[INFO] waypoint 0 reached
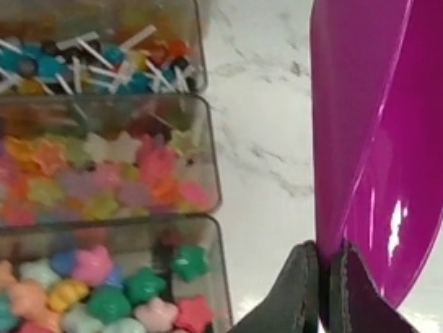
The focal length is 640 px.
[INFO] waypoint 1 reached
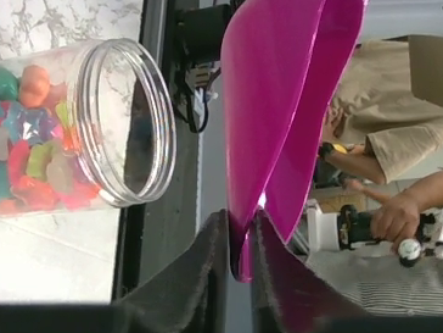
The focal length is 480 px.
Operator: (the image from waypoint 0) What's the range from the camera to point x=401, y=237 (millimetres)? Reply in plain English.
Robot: 167 millimetres or so.
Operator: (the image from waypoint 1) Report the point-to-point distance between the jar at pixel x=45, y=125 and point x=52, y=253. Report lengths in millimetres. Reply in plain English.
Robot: About 121 millimetres.
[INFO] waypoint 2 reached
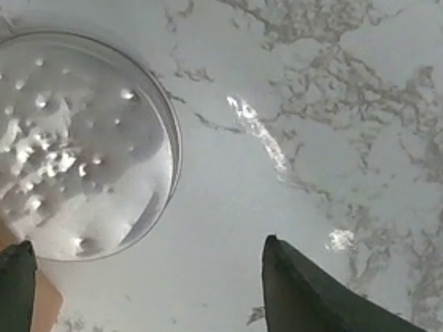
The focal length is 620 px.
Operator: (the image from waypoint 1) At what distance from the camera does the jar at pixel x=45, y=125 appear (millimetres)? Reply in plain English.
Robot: The depth is 230 millimetres.
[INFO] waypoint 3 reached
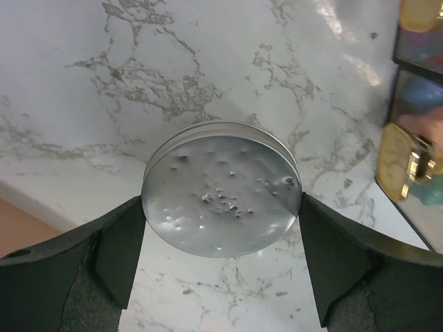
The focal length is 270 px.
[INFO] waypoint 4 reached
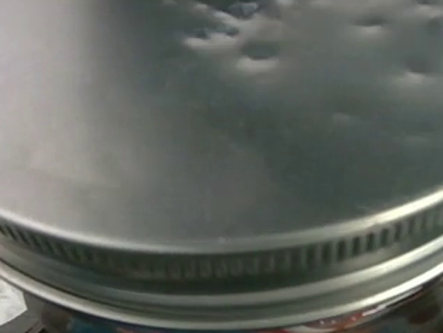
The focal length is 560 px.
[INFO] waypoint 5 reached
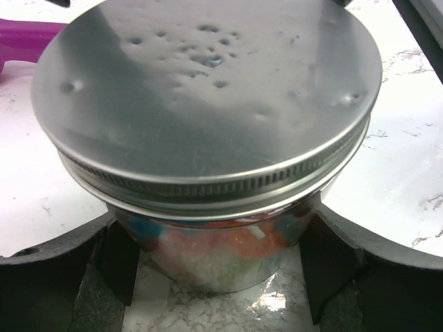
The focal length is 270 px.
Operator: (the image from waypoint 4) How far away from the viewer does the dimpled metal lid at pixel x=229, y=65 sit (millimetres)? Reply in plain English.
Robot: Approximately 55 millimetres.
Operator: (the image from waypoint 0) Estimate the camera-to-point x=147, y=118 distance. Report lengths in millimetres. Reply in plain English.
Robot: Point x=147, y=118 sits about 421 millimetres away.
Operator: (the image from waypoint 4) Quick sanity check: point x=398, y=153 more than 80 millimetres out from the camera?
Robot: no
